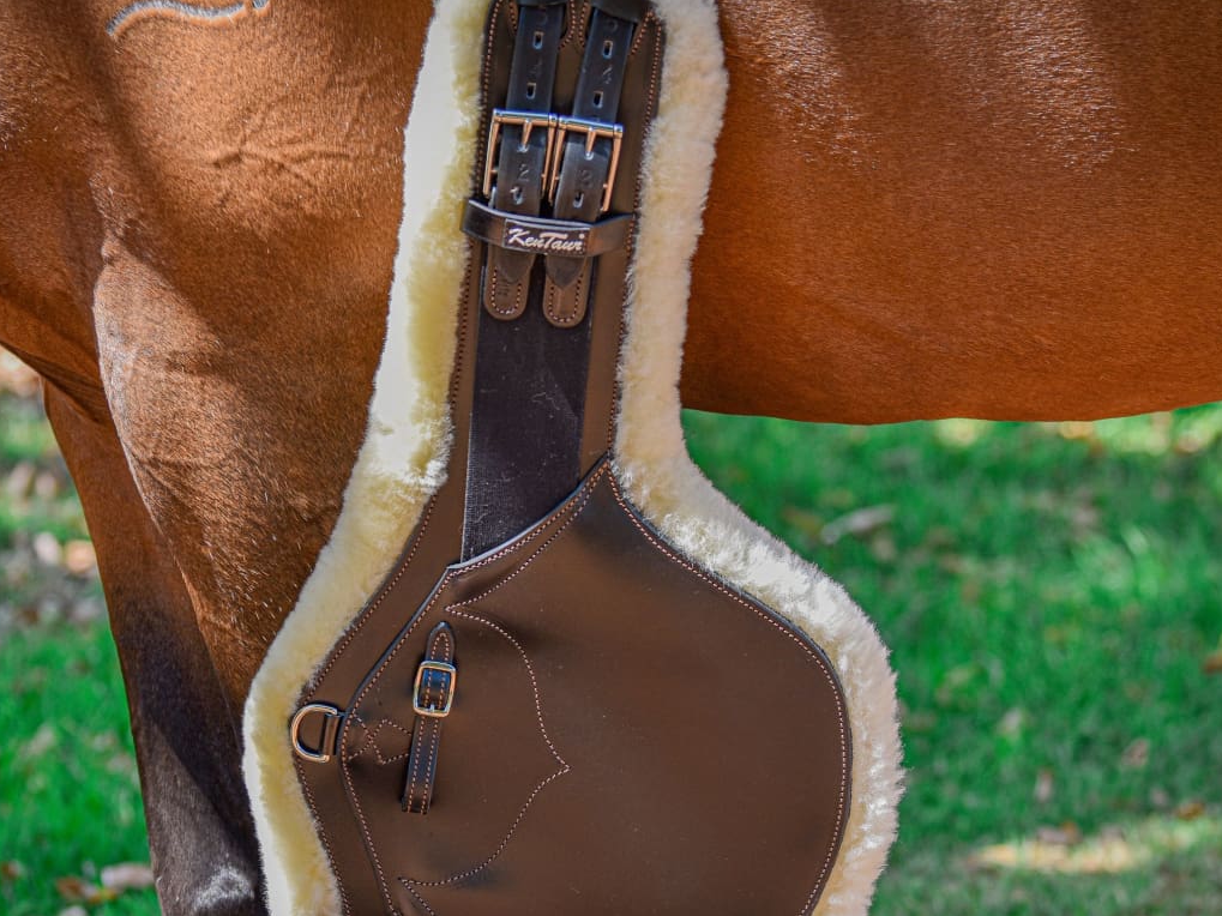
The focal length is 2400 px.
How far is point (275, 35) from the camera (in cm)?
116.1
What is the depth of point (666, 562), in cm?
120.7
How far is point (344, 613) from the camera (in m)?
1.229
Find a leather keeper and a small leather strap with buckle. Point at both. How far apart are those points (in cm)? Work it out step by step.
Leather keeper: at (547, 231), depth ≈ 116.6 cm
Small leather strap with buckle: at (429, 717), depth ≈ 122.6 cm
Offset across the image ≈ 24.7 cm
Depth offset = 122.6 − 116.6 = 6.0 cm
Total distance = √(offset across the image² + depth offset²) = √(24.7² + 6.0²) = 25.4 cm
